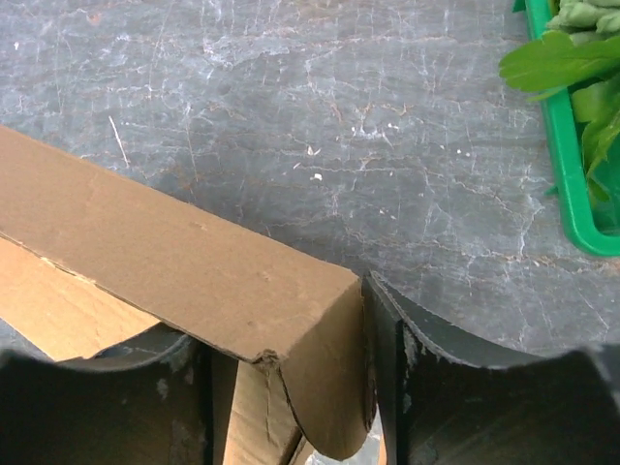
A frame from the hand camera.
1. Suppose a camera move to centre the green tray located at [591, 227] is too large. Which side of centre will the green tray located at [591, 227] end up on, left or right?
Left.
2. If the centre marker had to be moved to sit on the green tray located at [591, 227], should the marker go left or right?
Right.
